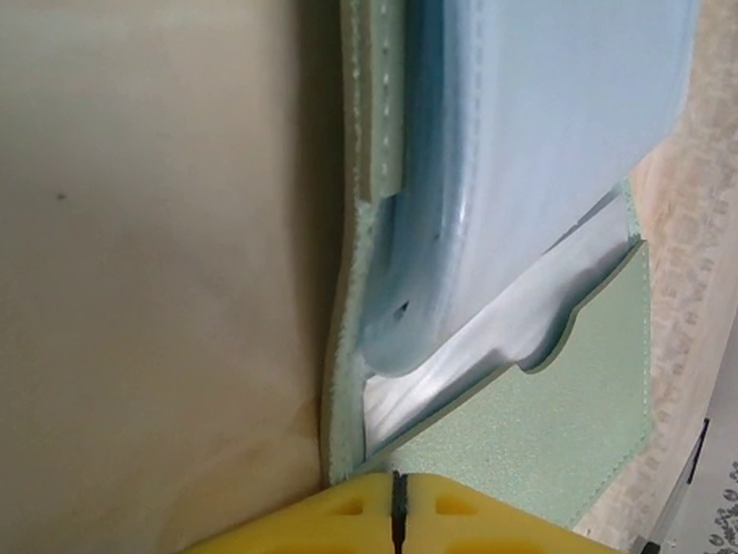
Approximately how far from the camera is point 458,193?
6.6cm

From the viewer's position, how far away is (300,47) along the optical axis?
0.063 meters

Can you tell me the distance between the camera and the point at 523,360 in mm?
133

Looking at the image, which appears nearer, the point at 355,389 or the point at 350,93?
the point at 350,93

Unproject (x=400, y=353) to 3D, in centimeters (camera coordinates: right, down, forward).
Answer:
(0.4, 0.9, 7.8)

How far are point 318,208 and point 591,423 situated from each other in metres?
0.137

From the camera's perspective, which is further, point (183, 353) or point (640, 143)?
point (640, 143)

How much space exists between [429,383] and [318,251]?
0.124 ft

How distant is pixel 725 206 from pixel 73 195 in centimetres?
36.5

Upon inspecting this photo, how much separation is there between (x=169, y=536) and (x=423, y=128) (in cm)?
5.0

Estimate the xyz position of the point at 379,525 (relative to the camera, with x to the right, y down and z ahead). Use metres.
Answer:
(0.001, 0.029, 0.073)

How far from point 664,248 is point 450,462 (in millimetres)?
161

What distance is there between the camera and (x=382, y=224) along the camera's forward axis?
71 mm

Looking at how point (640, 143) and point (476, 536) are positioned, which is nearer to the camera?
point (476, 536)

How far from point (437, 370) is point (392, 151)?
48 mm

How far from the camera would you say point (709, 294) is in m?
0.383

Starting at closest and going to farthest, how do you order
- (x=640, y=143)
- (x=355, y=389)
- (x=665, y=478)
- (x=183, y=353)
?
(x=183, y=353) < (x=355, y=389) < (x=640, y=143) < (x=665, y=478)

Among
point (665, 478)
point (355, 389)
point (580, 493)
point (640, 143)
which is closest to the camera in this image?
point (355, 389)

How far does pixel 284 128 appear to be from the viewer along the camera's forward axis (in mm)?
64

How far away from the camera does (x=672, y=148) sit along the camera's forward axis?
20.0cm

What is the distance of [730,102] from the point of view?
267 mm

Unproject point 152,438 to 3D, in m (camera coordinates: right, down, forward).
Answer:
(-0.021, 0.015, 0.062)

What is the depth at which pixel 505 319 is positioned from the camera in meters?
0.121
